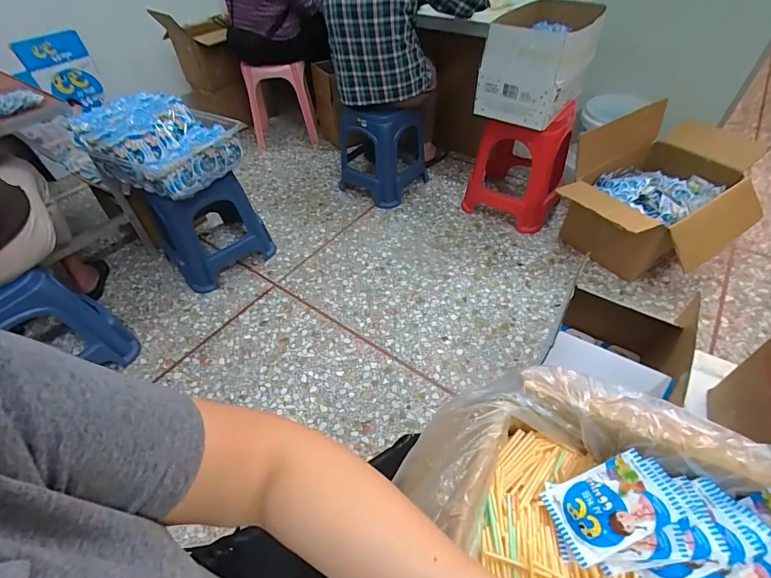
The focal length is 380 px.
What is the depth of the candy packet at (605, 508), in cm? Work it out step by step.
Endpoints: (547, 510), (685, 510)
True span ≈ 13.3 cm
Span in the image = 685 - 547 = 138 px
Distance = focal length × true span / span in the image = 380 × 13.3 / 138 = 36.6 cm
